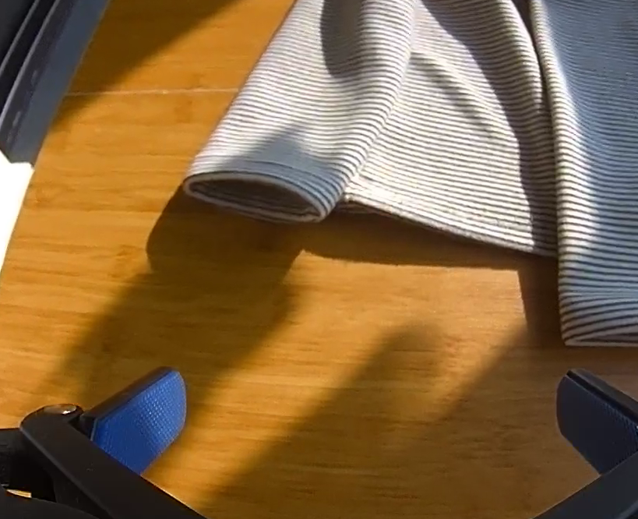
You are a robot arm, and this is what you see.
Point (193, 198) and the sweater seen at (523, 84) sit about 20.0 centimeters from each other.
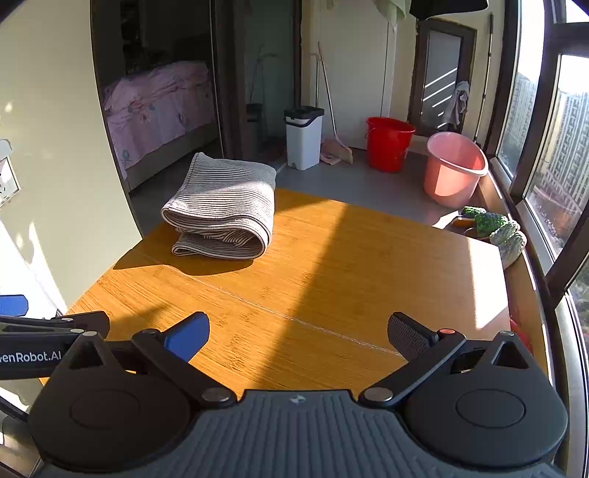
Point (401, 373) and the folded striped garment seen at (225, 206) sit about 33.4 centimeters from each other.
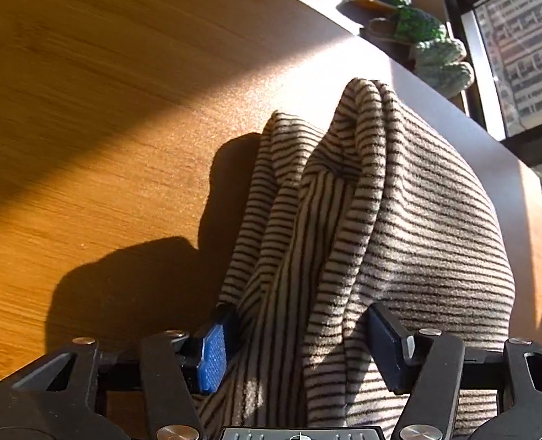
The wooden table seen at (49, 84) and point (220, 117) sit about 8.1 centimeters from each other.
